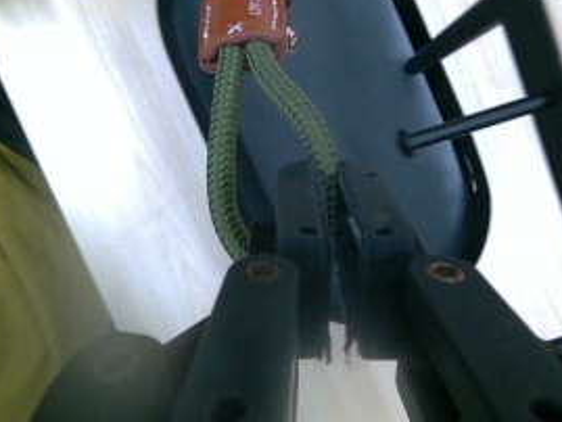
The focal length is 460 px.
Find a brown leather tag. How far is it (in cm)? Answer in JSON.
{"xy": [245, 5], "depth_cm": 15.0}
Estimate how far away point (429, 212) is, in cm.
31.1
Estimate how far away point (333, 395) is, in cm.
33.8
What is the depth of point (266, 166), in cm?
32.0
